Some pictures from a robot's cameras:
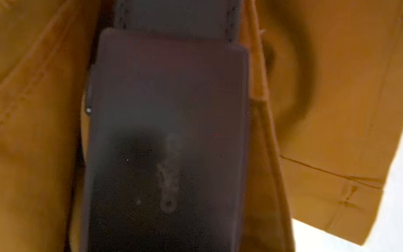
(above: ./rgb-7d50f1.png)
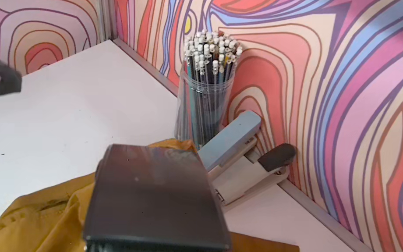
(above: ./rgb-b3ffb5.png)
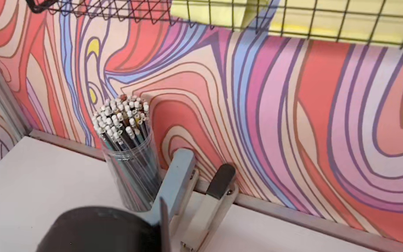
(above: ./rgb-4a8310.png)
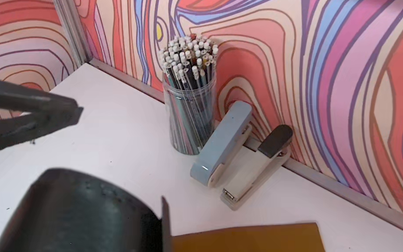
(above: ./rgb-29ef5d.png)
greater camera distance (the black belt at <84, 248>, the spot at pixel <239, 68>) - The spot at pixel <239, 68>
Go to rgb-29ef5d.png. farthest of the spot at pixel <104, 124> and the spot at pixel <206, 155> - The spot at pixel <104, 124>
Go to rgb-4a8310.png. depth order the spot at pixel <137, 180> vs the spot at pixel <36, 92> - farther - The spot at pixel <36, 92>
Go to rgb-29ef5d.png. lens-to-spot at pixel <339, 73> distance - 43.7 centimeters
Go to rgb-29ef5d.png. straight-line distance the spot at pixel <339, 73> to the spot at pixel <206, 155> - 21.7 centimeters
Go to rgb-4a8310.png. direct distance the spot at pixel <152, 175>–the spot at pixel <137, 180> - 2.6 centimeters
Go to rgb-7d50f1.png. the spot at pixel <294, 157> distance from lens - 19.7 centimeters
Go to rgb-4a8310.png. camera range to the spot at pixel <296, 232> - 49.1 centimeters
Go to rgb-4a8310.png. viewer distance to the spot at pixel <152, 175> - 48.5 centimeters
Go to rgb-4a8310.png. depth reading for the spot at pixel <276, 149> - 48.4 centimeters
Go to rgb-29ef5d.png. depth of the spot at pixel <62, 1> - 63.5 centimeters
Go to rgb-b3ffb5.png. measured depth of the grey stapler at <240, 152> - 54.1 centimeters
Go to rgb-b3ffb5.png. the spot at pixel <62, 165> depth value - 48.5 centimeters
